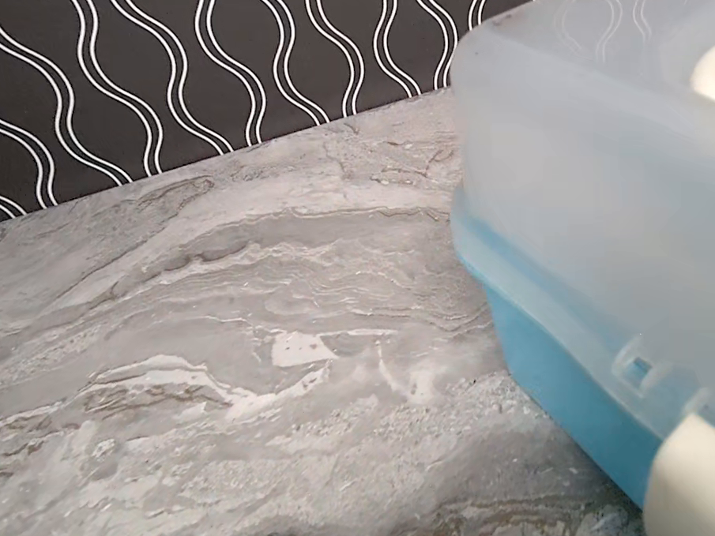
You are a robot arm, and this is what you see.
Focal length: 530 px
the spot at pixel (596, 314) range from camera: 4.9 in
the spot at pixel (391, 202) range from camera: 12.9 in
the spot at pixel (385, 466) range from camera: 7.9 in
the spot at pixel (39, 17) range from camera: 17.1 in
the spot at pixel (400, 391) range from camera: 8.8 in
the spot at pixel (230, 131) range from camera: 19.1 in
